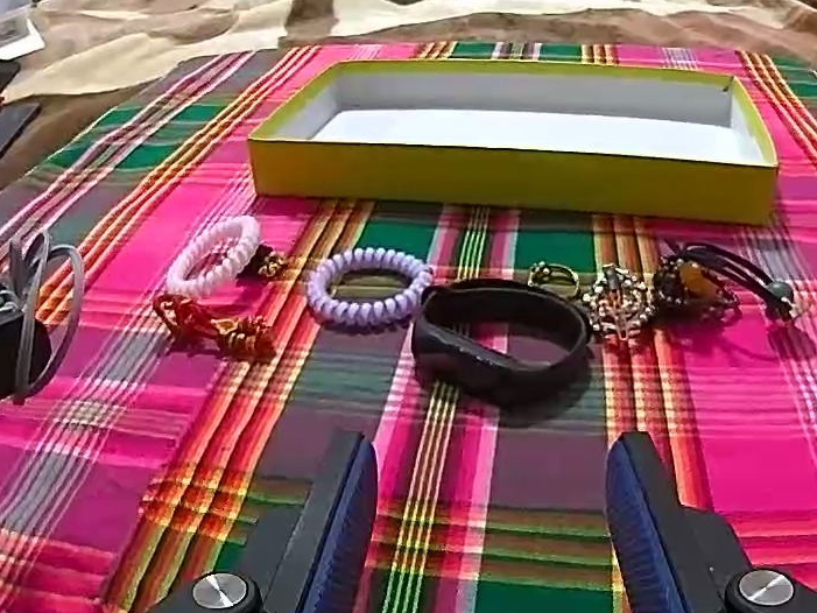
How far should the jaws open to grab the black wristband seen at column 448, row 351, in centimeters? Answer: 6.7 centimeters
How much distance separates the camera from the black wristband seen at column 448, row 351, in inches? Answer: 9.9 inches
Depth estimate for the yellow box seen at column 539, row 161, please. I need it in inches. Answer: 13.8 inches
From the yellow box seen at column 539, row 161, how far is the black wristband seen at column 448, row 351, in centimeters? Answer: 13.4 centimeters
